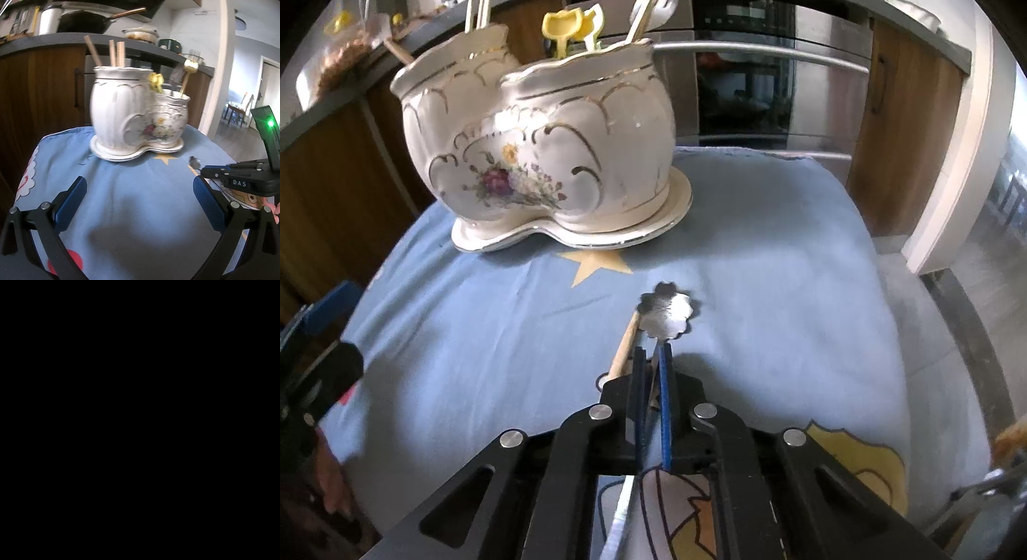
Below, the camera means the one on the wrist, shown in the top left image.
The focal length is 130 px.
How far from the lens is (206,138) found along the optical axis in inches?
13.85

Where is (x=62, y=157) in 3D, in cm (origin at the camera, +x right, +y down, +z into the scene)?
(-13.3, 2.9, 19.9)

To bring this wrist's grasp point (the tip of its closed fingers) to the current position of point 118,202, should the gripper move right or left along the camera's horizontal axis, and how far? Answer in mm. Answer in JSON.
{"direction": "left", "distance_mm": 26}

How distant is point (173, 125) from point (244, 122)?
3432mm

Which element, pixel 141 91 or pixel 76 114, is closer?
pixel 141 91

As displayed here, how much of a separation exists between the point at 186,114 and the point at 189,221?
0.556 ft

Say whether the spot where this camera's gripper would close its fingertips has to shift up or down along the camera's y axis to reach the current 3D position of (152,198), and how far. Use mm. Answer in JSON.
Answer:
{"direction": "down", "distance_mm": 42}

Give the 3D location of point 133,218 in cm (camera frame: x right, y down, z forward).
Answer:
(-0.8, 9.2, 13.6)

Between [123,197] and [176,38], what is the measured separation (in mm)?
1559

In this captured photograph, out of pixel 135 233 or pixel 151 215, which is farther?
pixel 151 215

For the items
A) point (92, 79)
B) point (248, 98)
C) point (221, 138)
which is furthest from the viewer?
point (248, 98)

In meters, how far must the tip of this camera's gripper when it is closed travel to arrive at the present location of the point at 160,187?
0.072

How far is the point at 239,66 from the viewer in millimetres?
2306

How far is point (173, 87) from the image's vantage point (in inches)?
10.17

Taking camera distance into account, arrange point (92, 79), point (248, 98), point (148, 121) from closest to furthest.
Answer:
point (148, 121) → point (92, 79) → point (248, 98)

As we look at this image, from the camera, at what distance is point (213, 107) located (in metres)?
1.026

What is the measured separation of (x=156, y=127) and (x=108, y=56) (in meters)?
0.421

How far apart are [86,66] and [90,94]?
0.116 metres

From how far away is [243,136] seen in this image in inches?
80.06

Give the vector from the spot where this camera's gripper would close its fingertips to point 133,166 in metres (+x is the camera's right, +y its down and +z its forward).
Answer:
(-0.009, 0.008, 0.089)

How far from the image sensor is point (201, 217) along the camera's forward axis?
0.140m

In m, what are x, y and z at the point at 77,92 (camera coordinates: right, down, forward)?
(-0.236, -0.181, 0.439)

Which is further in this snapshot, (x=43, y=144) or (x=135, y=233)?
(x=43, y=144)

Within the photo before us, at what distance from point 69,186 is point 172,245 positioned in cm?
14.7

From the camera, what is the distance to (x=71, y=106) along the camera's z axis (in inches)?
17.79

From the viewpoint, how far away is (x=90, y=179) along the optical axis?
0.176 metres

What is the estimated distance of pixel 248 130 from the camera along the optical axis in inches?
97.65
